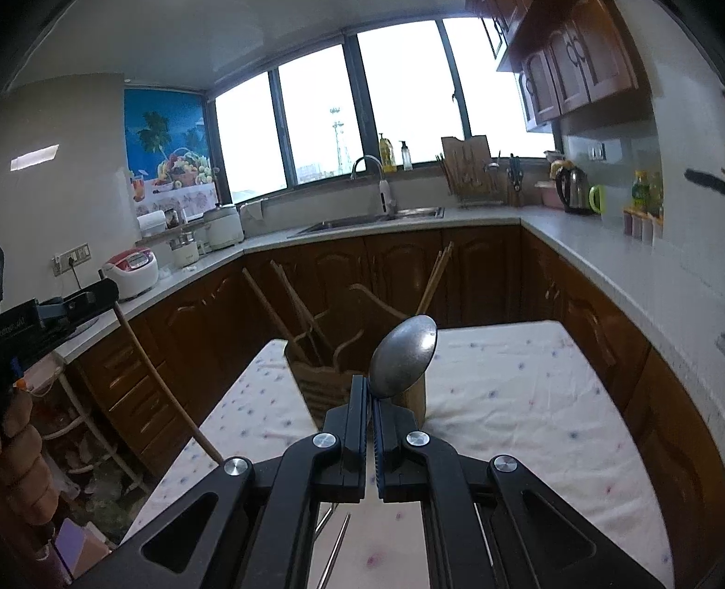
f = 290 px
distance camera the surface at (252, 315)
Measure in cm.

Approximately 158 centimetres.

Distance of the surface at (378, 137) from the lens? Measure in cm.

Approximately 174 centimetres.

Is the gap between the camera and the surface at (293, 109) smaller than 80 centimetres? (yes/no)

No.

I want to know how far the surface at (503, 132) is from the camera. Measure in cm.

Approximately 150 centimetres.

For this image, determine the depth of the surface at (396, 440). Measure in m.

Approximately 0.08 metres.

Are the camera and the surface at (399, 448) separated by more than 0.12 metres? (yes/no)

No.

